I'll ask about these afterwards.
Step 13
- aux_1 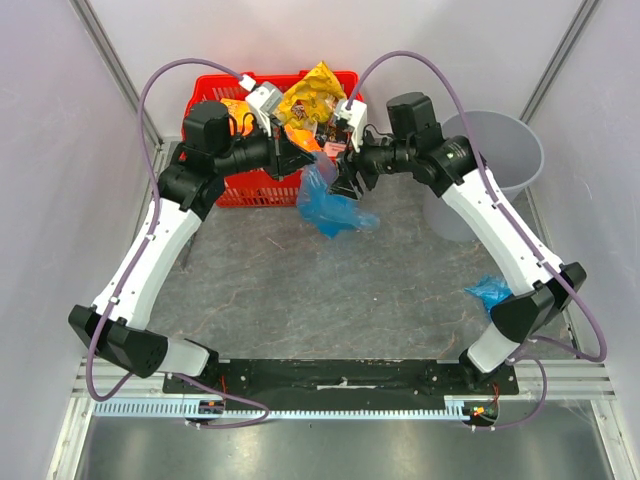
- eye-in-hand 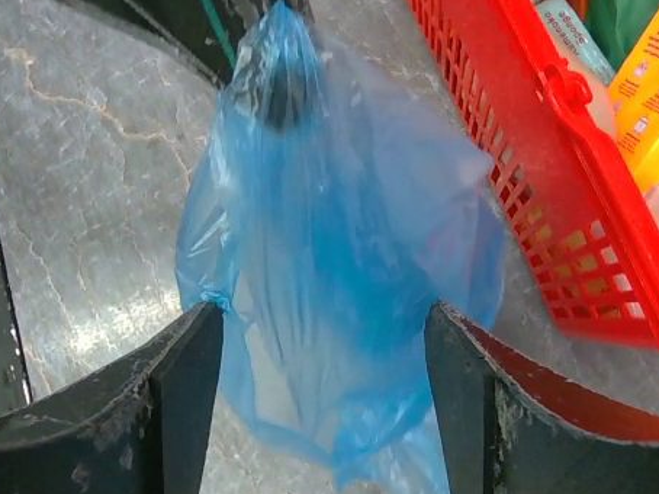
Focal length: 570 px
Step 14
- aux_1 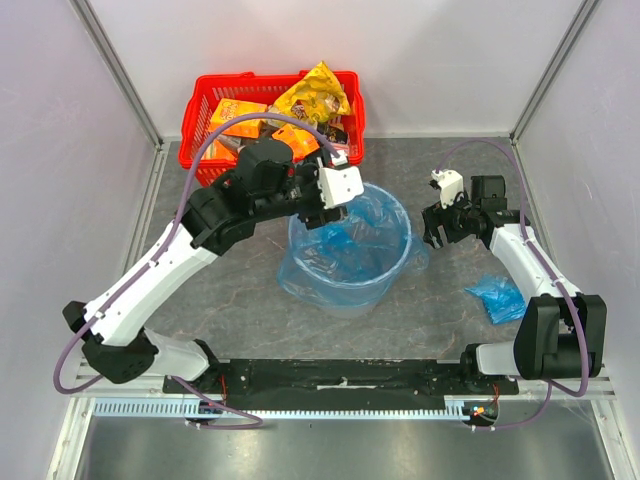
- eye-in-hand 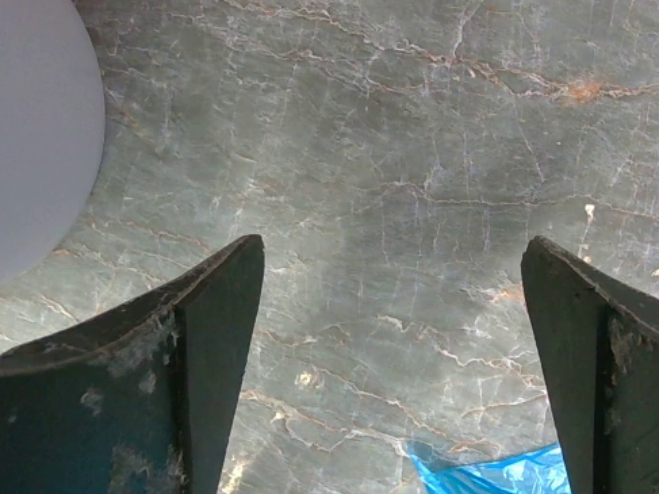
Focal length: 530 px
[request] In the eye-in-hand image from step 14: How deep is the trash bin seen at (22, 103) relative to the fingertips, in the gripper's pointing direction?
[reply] Measured along the approach axis, the fingertips are short of the trash bin seen at (22, 103) by 2.4 inches.
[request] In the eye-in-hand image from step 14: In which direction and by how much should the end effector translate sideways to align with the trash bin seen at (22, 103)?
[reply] In the left-right direction, the trash bin seen at (22, 103) is displaced from the claw by 5.1 inches left.
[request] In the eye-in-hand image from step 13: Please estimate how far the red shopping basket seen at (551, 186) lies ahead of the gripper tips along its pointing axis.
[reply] Looking down the gripper's axis, the fingertips are behind the red shopping basket seen at (551, 186) by 6.4 inches.
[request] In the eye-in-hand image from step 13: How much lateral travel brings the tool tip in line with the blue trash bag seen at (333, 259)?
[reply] In the left-right direction, the blue trash bag seen at (333, 259) is displaced from the claw by 0.1 inches right.
